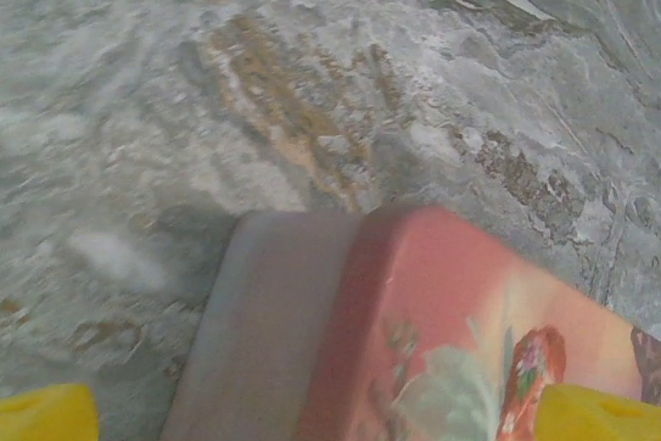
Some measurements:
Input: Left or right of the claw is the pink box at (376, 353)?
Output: With the gripper as reference, the pink box at (376, 353) sits to the right.
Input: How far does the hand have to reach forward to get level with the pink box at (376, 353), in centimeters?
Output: Ignoring sideways offset, the pink box at (376, 353) is ahead of the fingertips along the gripper's axis by 1.3 centimeters.
